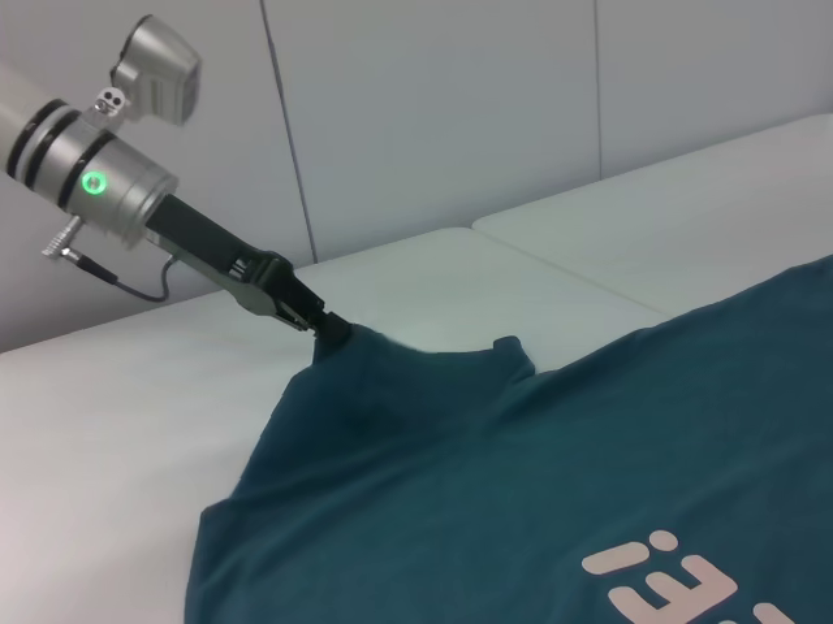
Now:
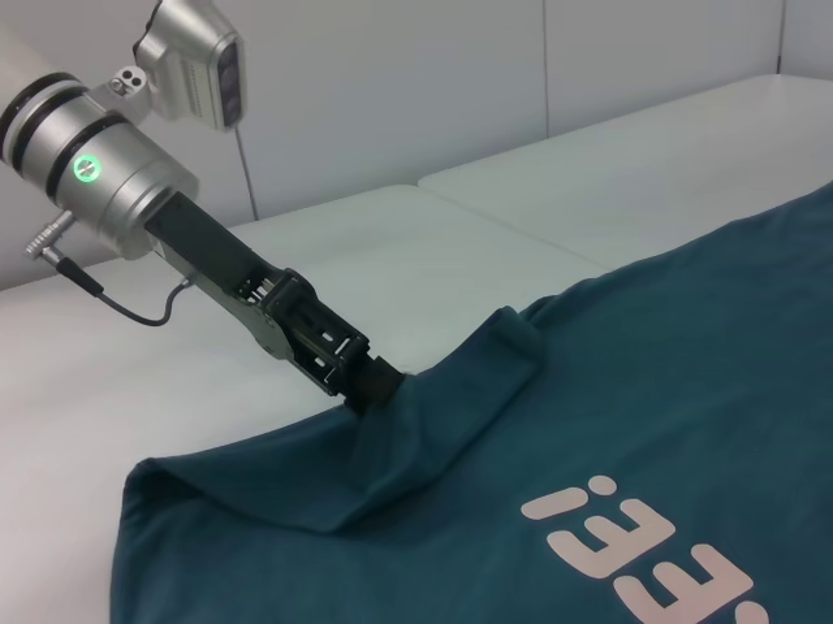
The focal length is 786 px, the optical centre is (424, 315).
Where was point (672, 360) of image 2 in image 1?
[732, 412]
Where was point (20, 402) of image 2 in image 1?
[94, 443]
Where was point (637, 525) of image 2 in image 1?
[698, 582]
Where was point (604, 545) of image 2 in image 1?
[666, 602]
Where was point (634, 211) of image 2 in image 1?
[690, 255]
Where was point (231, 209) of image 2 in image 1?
[291, 253]
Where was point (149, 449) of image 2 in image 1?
[217, 492]
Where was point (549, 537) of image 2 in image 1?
[611, 593]
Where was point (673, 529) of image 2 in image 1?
[735, 587]
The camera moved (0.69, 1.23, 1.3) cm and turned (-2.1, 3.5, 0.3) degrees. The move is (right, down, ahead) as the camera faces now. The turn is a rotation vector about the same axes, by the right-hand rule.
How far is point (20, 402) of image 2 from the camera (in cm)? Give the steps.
Match in image 1: (94, 443)
Lens distortion: small
Without the rotation = (94, 443) rotated by (2.1, -3.5, -0.3) degrees = (39, 419)
Disparity in x = 39 - 20 = 19 px
Pixels from centre = 39 - 424 = -385 px
Depth = (focal length × move right - pixels from centre × move ahead) / disparity = (786 × 0.69 - (-385) × 1.3) / 19 = (542.34 - (-500.5)) / 19 = 1042.84 / 19 = 54.9 cm
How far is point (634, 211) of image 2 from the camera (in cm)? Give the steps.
Match in image 1: (690, 255)
Lens distortion: small
Without the rotation = (690, 255) rotated by (2.1, -3.5, -0.3) degrees = (638, 226)
Disparity in y = 226 - 211 = 15 px
Pixels from centre = 226 - 315 = -89 px
Depth = (focal length × move down - pixels from centre × move ahead) / disparity = (786 × 1.23 - (-89) × 1.3) / 15 = (966.78 - (-115.7)) / 15 = 1082.48 / 15 = 72.2 cm
